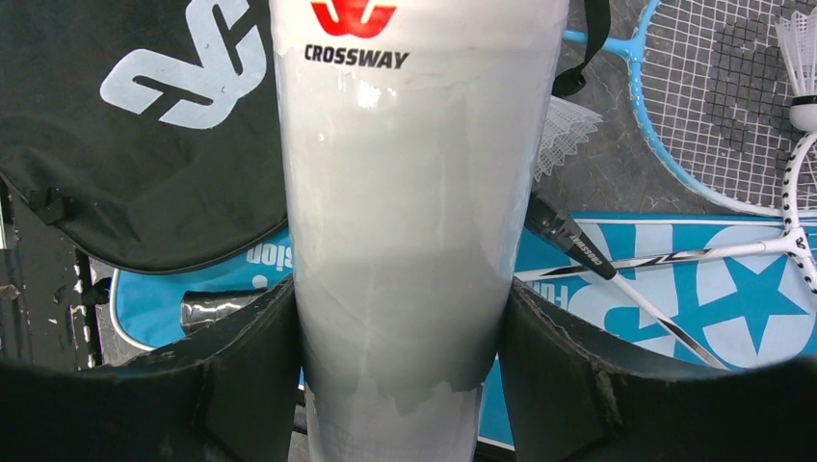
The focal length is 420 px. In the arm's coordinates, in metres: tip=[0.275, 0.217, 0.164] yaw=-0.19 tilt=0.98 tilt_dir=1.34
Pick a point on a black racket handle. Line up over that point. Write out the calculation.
Black racket handle: pixel (551, 223)
Going straight down, the gripper lands at: (402, 279)
Gap right in the picture: about 0.097 m
Gap up in the picture: about 0.032 m
Picture right, in the arm's axes = (cos(yaw), sin(yaw)) = (cos(-0.19), sin(-0.19)) = (0.982, -0.189)
Picture up, in the arm's axes = (-sin(yaw), cos(yaw)) = (0.189, 0.982)
Move = gap right * picture right + gap up * picture up = 0.097 * (0.982, -0.189) + 0.032 * (0.189, 0.982) = (0.101, 0.013) m
Goal = tip + move = (0.275, 0.217) + (0.101, 0.013) = (0.376, 0.230) m
Length of the move = sqrt(0.101^2 + 0.013^2) = 0.102 m
Lined up before moving (within 0.02 m)? 0.102 >= 0.02, so no
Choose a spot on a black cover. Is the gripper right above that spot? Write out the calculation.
Black cover: pixel (151, 177)
Going straight down, the gripper lands at: (402, 279)
Gap right in the picture: about -0.156 m
Gap up in the picture: about 0.063 m
Picture right, in the arm's axes = (cos(yaw), sin(yaw)) = (cos(-0.19), sin(-0.19)) = (0.982, -0.189)
Picture up, in the arm's axes = (-sin(yaw), cos(yaw)) = (0.189, 0.982)
Move = gap right * picture right + gap up * picture up = -0.156 * (0.982, -0.189) + 0.063 * (0.189, 0.982) = (-0.141, 0.091) m
Goal = tip + move = (0.275, 0.217) + (-0.141, 0.091) = (0.134, 0.308) m
Length of the move = sqrt((-0.141)^2 + 0.091^2) = 0.168 m
Lined up (within 0.02 m)? 0.168 >= 0.02, so no
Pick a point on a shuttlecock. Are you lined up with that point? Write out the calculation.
Shuttlecock: pixel (571, 120)
Going straight down, the gripper lands at: (402, 279)
Gap right in the picture: about 0.113 m
Gap up in the picture: about 0.098 m
Picture right, in the arm's axes = (cos(yaw), sin(yaw)) = (cos(-0.19), sin(-0.19)) = (0.982, -0.189)
Picture up, in the arm's axes = (-sin(yaw), cos(yaw)) = (0.189, 0.982)
Move = gap right * picture right + gap up * picture up = 0.113 * (0.982, -0.189) + 0.098 * (0.189, 0.982) = (0.129, 0.075) m
Goal = tip + move = (0.275, 0.217) + (0.129, 0.075) = (0.404, 0.292) m
Length of the move = sqrt(0.129^2 + 0.075^2) = 0.149 m
Lined up (within 0.02 m)? 0.149 >= 0.02, so no
